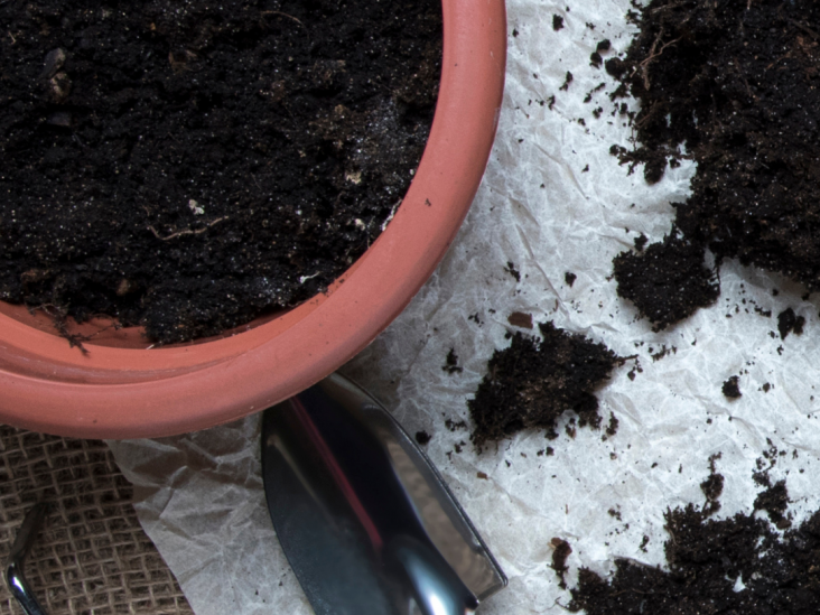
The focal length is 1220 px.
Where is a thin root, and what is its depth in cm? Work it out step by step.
Location: (184, 231)
Endpoints: (155, 235), (225, 217)
Size in pixels = sqrt((225 - 155)^2 + (235 - 217)^2) = 72 px
Real size ≈ 1.7 cm
Distance from the camera = focal length * real size / size in pixels = 1220 * 1.7 / 72 = 28.8 cm
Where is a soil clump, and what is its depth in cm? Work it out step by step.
Location: (540, 383)
Endpoints: (469, 417), (612, 351)
Size in pixels = sqrt((612 - 469)^2 + (417 - 351)^2) = 157 px
Real size ≈ 4.4 cm
Distance from the camera = focal length * real size / size in pixels = 1220 * 4.4 / 157 = 34.2 cm
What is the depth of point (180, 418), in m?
0.27
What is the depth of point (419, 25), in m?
0.29
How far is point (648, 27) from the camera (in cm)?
33.4
